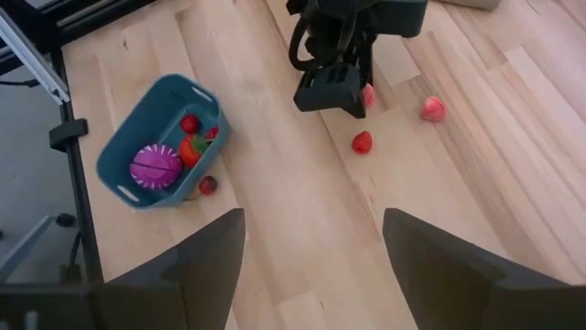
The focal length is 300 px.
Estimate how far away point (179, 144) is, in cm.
39.8
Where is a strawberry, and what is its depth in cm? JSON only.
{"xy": [363, 138], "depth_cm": 34.6}
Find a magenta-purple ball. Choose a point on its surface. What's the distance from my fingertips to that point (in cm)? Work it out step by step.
Where the fingertips would meet: at (319, 217), depth ≈ 10.9 cm
Magenta-purple ball: at (156, 166), depth ≈ 34.9 cm
Forward = object depth - fingertip depth = 34.9 - 10.9 = 24.0 cm
Right of the fingertips ≈ -17.0 cm
Down from the fingertips ≈ -1.9 cm
Straight-line distance = √(forward² + right² + down²) = √(24.0² + (-17.0)² + (-1.9)²) = 29.5 cm
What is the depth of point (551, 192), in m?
0.313
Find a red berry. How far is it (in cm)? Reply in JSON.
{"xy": [208, 183], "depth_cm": 36.2}
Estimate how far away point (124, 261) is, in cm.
37.4
